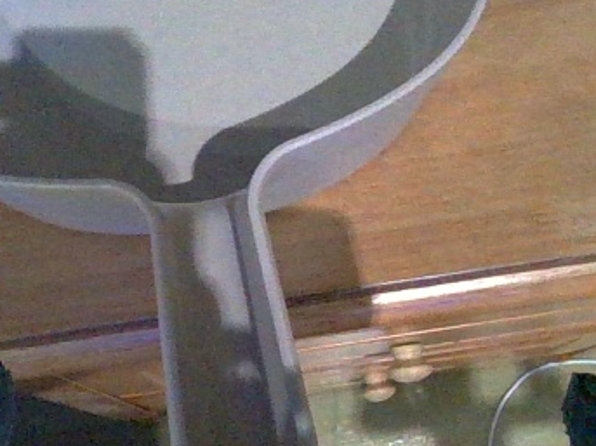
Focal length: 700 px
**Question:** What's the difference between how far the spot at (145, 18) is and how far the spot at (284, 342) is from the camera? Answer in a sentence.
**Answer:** Relative to the spot at (284, 342), the spot at (145, 18) is further back by 0.124m.

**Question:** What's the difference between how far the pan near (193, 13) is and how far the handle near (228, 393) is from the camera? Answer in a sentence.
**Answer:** Relative to the handle near (228, 393), the pan near (193, 13) is further back by 0.120m.

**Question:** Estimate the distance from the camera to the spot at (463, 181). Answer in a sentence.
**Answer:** Looking through the camera, the spot at (463, 181) is about 0.259m away.

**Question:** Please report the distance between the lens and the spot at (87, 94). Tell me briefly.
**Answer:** The spot at (87, 94) is at a depth of 0.271m.

